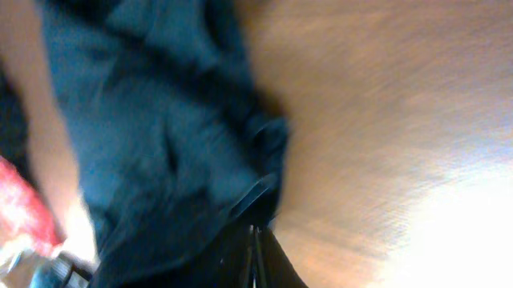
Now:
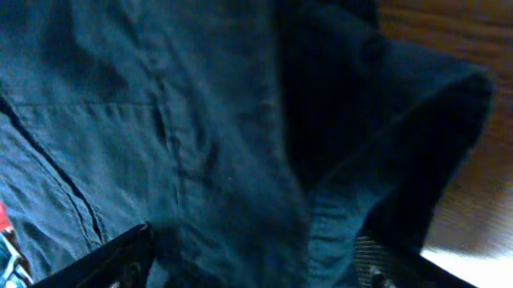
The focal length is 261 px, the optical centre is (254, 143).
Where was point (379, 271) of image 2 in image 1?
on the gripper
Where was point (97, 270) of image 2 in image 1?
on the gripper
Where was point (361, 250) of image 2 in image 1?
on the gripper
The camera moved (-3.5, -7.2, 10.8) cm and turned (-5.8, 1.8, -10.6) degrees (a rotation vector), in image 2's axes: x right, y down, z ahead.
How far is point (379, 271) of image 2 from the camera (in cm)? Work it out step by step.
Same point in image 1: it moves with the camera, so can't triangulate
Depth: about 7.8 cm
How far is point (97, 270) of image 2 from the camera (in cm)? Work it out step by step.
Same point in image 1: it moves with the camera, so can't triangulate
Depth: about 6.2 cm
